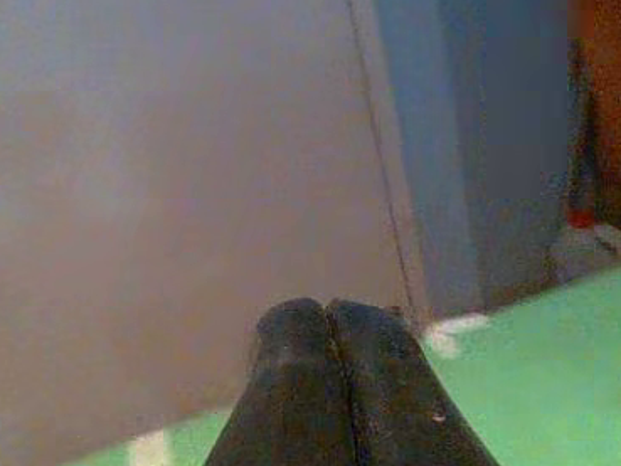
### Please report the distance between the lens and the spot at (413, 143). A rough figure will do. Tell me briefly.
The spot at (413, 143) sits about 111 centimeters away.

### How far apart are the spot at (524, 389) and the spot at (616, 443) in real space, point to point? A rough figure will do. Tell me briefly.
Looks like 7 centimeters.

### Which of the spot at (616, 443) and the spot at (546, 320) is at the greater distance from the camera? Tell me briefly.
The spot at (546, 320) is farther.

### Depth estimate for the spot at (317, 333), please. A rough figure will do. Tell me briefly.
Estimated at 8 centimeters.

### What is the direct line distance between the spot at (413, 143) and the spot at (317, 333)? A rough figure will do. Tell me briefly.
approx 105 centimeters

### Tell me how far into the scene the spot at (611, 401) sits, measured from the camera. A rough figure will do. Tell me briefly.
Roughly 44 centimeters from the viewpoint.

